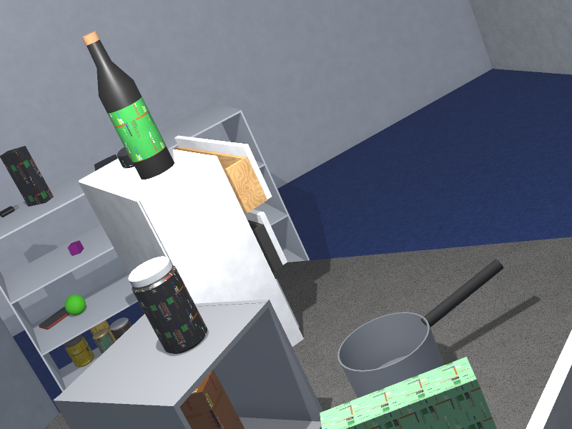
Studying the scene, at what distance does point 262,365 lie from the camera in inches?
61.28

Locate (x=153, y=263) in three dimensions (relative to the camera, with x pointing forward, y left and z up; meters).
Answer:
(1.414, 0.212, -0.078)

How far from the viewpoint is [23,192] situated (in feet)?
8.976

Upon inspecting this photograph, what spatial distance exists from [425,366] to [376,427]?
0.893 ft

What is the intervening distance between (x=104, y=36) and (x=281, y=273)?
8.764 feet

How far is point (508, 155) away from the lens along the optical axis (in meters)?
4.084

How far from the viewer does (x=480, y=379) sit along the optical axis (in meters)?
1.491

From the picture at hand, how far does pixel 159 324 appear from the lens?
140.3 cm

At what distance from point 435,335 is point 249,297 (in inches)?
14.99

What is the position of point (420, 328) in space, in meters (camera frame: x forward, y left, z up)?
(1.584, -0.242, -0.204)

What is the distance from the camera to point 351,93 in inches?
199.11

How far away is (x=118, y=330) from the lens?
9.199 ft

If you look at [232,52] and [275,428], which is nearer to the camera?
[275,428]

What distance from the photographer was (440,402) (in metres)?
1.231

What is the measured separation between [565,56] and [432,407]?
12.560 feet

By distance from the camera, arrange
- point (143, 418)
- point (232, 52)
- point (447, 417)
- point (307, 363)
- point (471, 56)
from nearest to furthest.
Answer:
point (447, 417), point (143, 418), point (307, 363), point (232, 52), point (471, 56)
